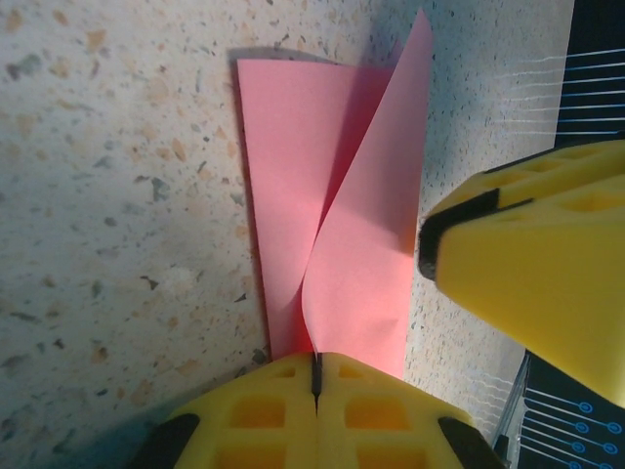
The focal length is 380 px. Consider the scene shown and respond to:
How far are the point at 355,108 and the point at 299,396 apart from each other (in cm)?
7.1

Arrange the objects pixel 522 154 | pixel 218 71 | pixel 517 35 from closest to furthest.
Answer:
pixel 218 71, pixel 517 35, pixel 522 154

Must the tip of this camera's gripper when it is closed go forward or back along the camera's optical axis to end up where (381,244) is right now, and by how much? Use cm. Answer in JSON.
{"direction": "forward", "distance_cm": 2.3}

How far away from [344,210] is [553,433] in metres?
0.756

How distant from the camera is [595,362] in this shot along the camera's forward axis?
6.5 cm

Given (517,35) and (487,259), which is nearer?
(487,259)

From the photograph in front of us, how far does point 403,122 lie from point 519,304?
2.73 inches

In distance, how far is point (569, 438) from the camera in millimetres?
629

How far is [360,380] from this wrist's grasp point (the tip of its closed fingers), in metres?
0.021

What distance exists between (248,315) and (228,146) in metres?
0.036

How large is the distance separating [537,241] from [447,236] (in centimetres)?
1.7

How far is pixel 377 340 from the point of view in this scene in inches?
4.91

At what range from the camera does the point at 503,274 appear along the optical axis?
0.073 meters

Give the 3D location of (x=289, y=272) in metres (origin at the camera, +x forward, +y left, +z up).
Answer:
(0.088, 0.005, -0.009)

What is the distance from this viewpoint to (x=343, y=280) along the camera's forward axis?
0.104 meters

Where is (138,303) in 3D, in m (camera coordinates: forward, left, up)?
(0.061, 0.028, -0.011)

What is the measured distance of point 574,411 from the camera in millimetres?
620

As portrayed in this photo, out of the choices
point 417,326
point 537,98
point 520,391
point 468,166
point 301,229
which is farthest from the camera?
point 520,391

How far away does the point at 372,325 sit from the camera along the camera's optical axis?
0.120 m

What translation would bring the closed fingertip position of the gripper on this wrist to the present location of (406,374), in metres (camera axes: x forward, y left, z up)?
(0.073, -0.040, -0.027)

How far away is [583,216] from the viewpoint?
0.218 ft

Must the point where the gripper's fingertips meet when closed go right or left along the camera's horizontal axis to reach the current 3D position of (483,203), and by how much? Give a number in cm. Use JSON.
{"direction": "right", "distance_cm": 4.1}

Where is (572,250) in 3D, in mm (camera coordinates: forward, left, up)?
(65, -45, -3)

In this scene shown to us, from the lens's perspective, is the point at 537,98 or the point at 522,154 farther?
the point at 537,98

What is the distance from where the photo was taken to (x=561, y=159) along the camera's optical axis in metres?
0.104

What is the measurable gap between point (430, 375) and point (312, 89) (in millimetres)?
163

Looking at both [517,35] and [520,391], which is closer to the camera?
[517,35]
